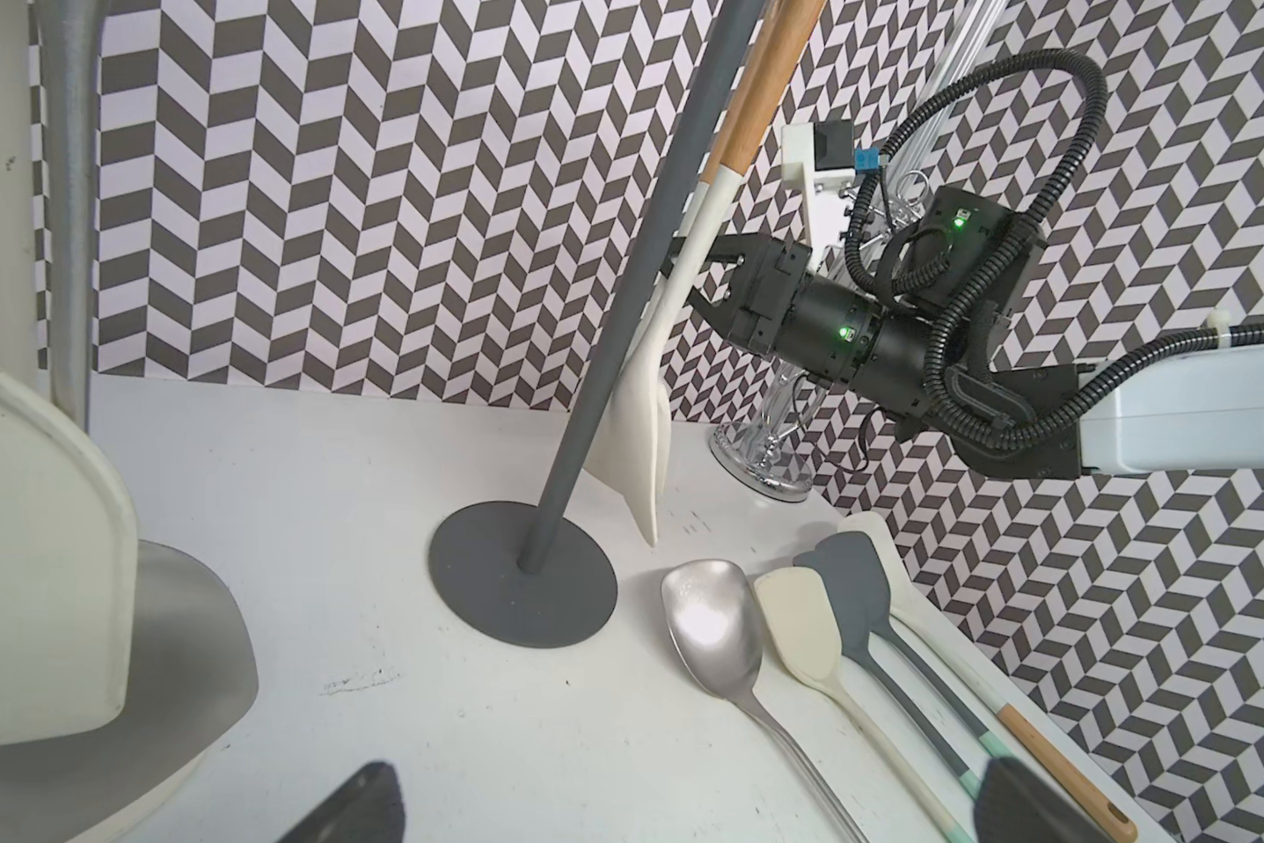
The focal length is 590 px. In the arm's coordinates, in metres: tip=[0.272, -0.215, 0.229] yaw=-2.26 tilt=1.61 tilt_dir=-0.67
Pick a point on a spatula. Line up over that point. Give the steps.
Spatula: at (779, 43)
Spot straight below the gripper: below the image
Error right in the image ~ 0.005 m
Error up in the image ~ 0.306 m
Image right, in the arm's axes = (cos(yaw), sin(yaw)) = (cos(-2.26), sin(-2.26)) = (-0.636, -0.772)
Image up, in the arm's axes = (-sin(yaw), cos(yaw)) = (0.772, -0.636)
Move = error right * image right + error up * image up = 0.005 * (-0.636, -0.772) + 0.306 * (0.772, -0.636) = (0.233, -0.198) m
Goal = tip + move = (0.272, -0.215) + (0.233, -0.198) = (0.505, -0.413) m
Distance to move = sqrt(0.233**2 + (-0.198)**2) = 0.306 m
Lined up to begin with (within 0.02 m)? 0.306 >= 0.02, so no
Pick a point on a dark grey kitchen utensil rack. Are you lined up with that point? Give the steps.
Dark grey kitchen utensil rack: at (644, 254)
Spot straight below the gripper: below the image
Error right in the image ~ -0.023 m
Error up in the image ~ 0.286 m
Image right, in the arm's axes = (cos(yaw), sin(yaw)) = (cos(-2.26), sin(-2.26)) = (-0.636, -0.772)
Image up, in the arm's axes = (-sin(yaw), cos(yaw)) = (0.772, -0.636)
Move = error right * image right + error up * image up = -0.023 * (-0.636, -0.772) + 0.286 * (0.772, -0.636) = (0.235, -0.164) m
Goal = tip + move = (0.272, -0.215) + (0.235, -0.164) = (0.507, -0.379) m
Distance to move = sqrt(0.235**2 + (-0.164)**2) = 0.287 m
Lined up (within 0.02 m)? 0.287 >= 0.02, so no
